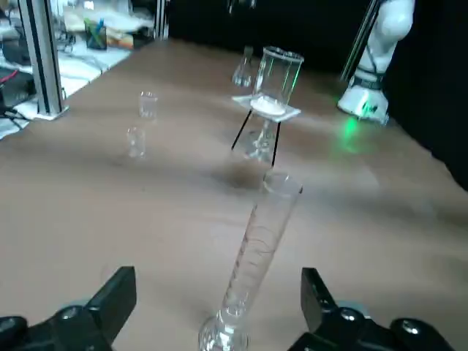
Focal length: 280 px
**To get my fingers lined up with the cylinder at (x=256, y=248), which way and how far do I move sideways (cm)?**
2.5 to the right

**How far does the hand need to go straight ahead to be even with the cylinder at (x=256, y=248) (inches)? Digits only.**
3.3

